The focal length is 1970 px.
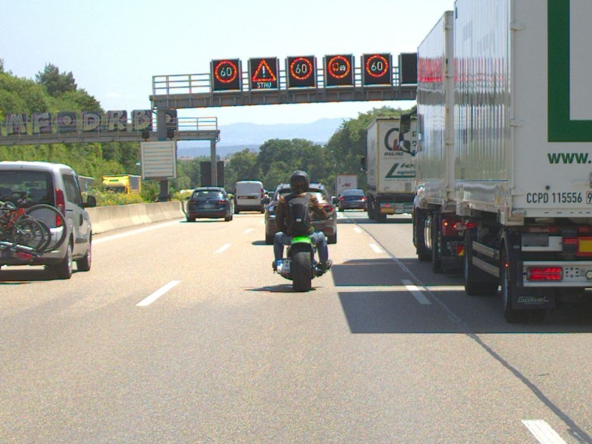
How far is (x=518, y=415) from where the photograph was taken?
12820mm

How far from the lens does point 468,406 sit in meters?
13.2

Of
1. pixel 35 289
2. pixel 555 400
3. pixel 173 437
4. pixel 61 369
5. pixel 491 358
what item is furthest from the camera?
pixel 35 289

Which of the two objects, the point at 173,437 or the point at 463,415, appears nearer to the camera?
the point at 173,437

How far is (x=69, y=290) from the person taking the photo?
27.3 m

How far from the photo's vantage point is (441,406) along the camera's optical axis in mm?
13352

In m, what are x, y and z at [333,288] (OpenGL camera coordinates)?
(0.53, -0.92, -27.50)

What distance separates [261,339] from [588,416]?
20.8 feet

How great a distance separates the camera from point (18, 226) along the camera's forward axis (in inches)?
1133

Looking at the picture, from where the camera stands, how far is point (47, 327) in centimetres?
2018

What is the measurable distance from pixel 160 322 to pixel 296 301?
4.04m

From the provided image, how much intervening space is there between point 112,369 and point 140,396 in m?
2.08

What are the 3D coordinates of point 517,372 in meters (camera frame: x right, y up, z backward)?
(1.76, -1.19, -15.66)

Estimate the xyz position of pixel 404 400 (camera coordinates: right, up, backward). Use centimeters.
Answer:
(76, -123, -1369)

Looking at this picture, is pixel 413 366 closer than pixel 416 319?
Yes

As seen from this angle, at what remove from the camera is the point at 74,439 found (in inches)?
456

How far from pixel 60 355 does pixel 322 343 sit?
2.68m

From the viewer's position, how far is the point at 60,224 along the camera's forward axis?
1157 inches

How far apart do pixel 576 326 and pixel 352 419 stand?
8.13 metres

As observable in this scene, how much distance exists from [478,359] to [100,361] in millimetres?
3210

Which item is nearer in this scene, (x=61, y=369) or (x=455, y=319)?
(x=61, y=369)

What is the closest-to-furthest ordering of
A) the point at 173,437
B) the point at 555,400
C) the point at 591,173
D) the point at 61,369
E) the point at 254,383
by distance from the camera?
the point at 173,437 < the point at 555,400 < the point at 254,383 < the point at 61,369 < the point at 591,173

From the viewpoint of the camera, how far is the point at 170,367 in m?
16.0
